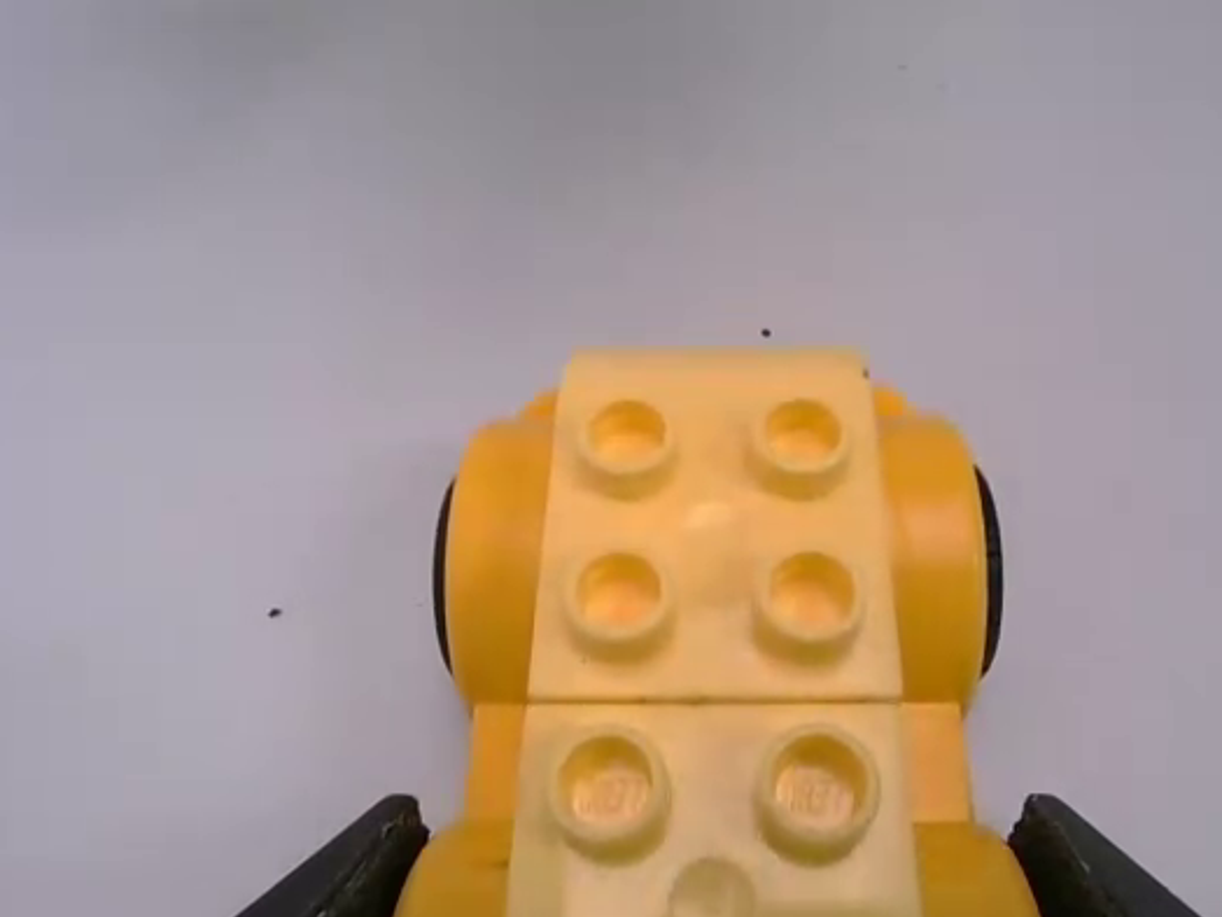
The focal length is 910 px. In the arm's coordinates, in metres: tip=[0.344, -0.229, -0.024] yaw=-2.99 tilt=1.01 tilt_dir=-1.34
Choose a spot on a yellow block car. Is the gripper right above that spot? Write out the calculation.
Yellow block car: pixel (719, 738)
Spot straight below the gripper: (707, 852)
Error right in the picture ≈ 0.005 m
Error up in the picture ≈ 0.003 m
Picture right, in the arm's axes = (cos(yaw), sin(yaw)) = (cos(-2.99), sin(-2.99)) = (-0.989, -0.151)
Picture up, in the arm's axes = (-sin(yaw), cos(yaw)) = (0.151, -0.989)
Move = error right * picture right + error up * picture up = 0.005 * (-0.989, -0.151) + 0.003 * (0.151, -0.989) = (-0.004, -0.004) m
Goal = tip + move = (0.344, -0.229) + (-0.004, -0.004) = (0.340, -0.233) m
Distance to move = sqrt((-0.004)^2 + (-0.004)^2) = 0.006 m
Lined up (within 0.02 m)? 0.006 < 0.02, so yes
